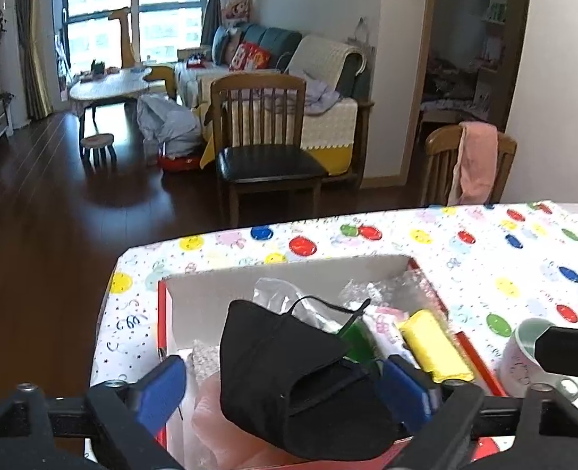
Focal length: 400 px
What's the camera depth reading for the black face mask @ (295,380)? Use cm.

24.4 centimeters

What's the camera depth reading for the table @ (475,242)? Use cm.

65.6 centimeters

What's the camera depth reading for the yellow roll @ (435,346)? Use cm.

32.9 centimeters

What's the camera depth reading for the point at (272,416)? Use cm.

22.8 centimeters

What's the camera depth reading for the point at (255,139)? Use cm.

185.8 centimeters

What's the camera depth reading for the point at (471,75)? Use cm.

319.3 centimeters

Work out how far the point at (469,400) is from the camera's viewpoint. Use cm.

8.1 centimeters

Now determine: the point at (82,294) or the point at (465,25), which is farther from the camera?

The point at (465,25)

